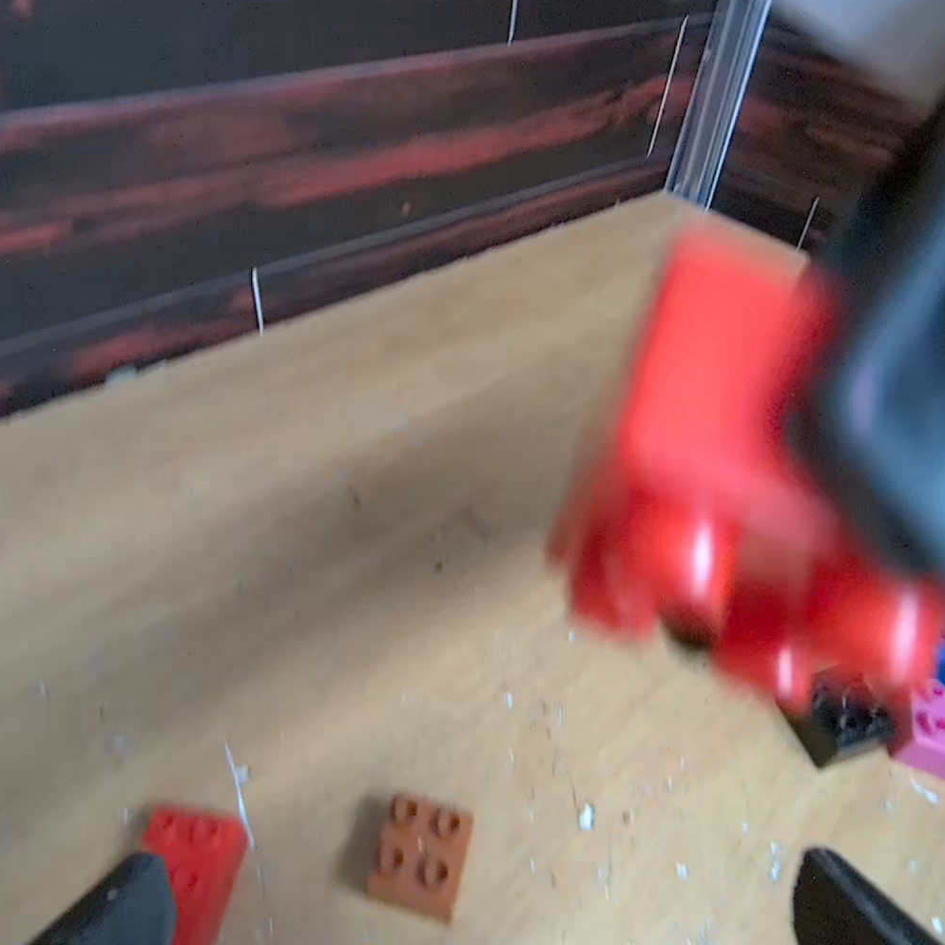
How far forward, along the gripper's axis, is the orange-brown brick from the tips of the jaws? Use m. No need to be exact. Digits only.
0.08
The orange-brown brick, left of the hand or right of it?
left
